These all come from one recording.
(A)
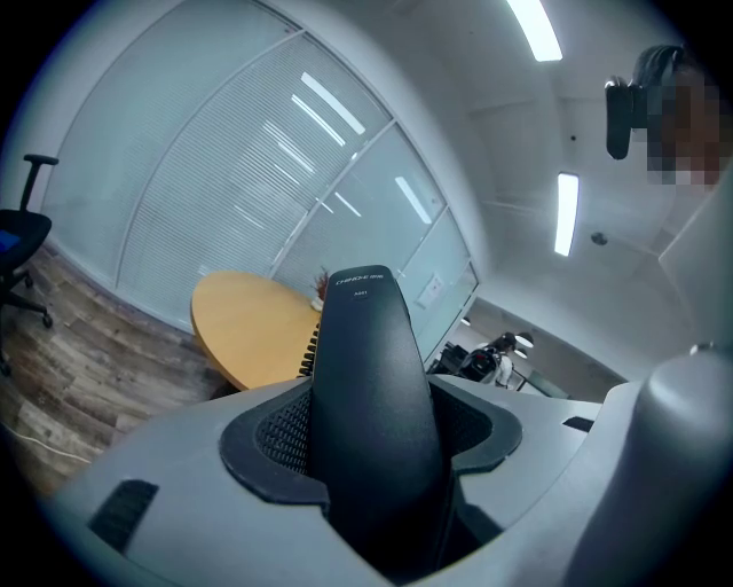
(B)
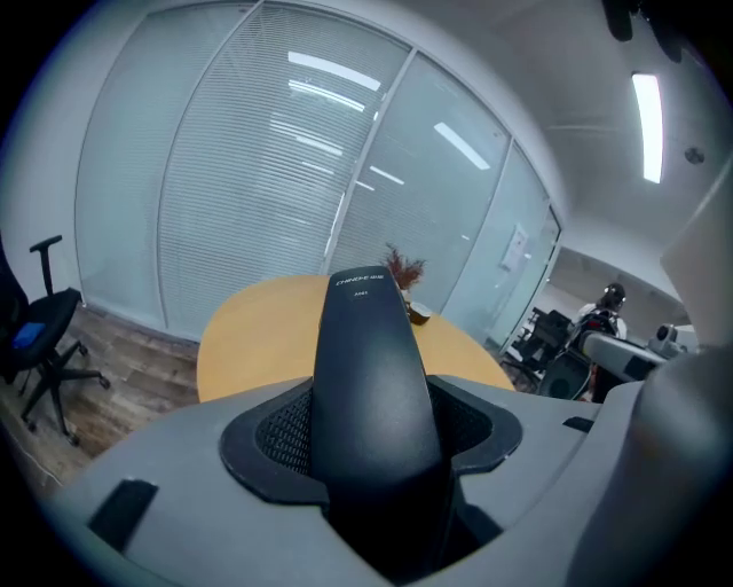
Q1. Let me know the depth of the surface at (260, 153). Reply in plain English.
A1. About 0.62 m.

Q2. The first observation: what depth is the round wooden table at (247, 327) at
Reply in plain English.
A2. I'd say 0.48 m.

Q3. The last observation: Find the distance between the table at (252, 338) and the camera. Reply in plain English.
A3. Looks like 0.32 m.

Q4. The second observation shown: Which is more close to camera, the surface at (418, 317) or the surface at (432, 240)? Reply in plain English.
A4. That's the surface at (418, 317).

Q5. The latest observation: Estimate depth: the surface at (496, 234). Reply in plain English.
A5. The surface at (496, 234) sits about 1.29 m away.

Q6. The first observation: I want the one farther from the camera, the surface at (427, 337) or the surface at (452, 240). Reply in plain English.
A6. The surface at (427, 337) is the farther one.

